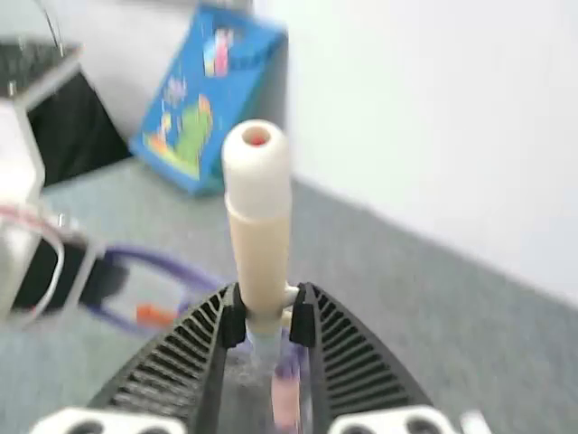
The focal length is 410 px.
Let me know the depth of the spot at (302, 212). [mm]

576 mm.

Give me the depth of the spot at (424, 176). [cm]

53.9 cm.

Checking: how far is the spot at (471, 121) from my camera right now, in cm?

46.4 cm.

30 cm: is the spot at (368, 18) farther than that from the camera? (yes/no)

Yes.

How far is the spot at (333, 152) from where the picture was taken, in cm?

62.5 cm.

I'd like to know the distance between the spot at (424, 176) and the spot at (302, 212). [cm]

17.1 cm.

